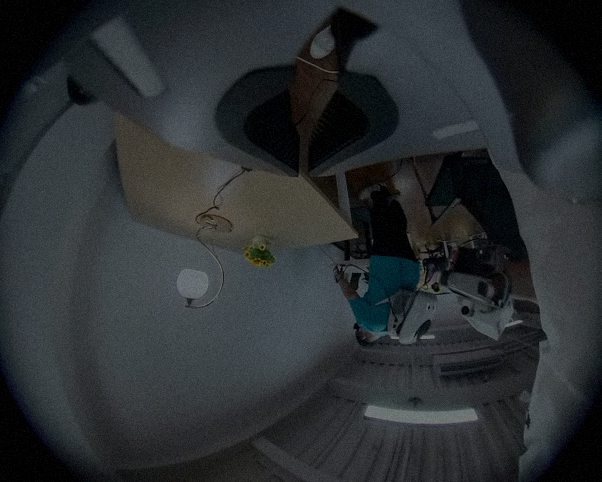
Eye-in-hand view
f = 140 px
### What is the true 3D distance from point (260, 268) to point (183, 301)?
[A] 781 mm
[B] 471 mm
A

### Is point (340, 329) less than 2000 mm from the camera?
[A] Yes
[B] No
B

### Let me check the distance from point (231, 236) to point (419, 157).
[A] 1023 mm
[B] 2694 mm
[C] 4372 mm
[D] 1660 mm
D

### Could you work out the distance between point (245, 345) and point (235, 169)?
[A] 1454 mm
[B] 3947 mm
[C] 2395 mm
A

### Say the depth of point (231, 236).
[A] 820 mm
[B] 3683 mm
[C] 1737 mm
A

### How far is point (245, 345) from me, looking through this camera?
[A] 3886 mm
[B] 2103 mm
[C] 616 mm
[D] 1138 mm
D

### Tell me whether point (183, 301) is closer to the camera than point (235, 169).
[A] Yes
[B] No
B

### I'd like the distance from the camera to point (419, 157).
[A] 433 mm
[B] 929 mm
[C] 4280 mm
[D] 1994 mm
B

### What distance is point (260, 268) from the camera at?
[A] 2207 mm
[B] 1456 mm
B

